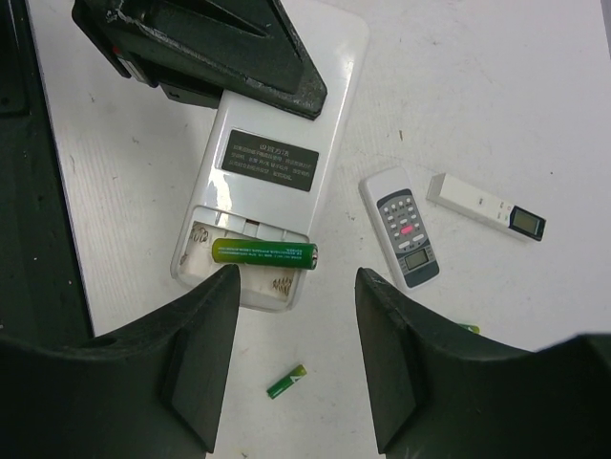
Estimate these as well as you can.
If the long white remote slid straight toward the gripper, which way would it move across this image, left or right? left
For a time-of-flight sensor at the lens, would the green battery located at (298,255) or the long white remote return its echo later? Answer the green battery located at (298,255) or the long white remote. the long white remote
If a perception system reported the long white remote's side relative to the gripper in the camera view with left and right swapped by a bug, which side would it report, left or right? left
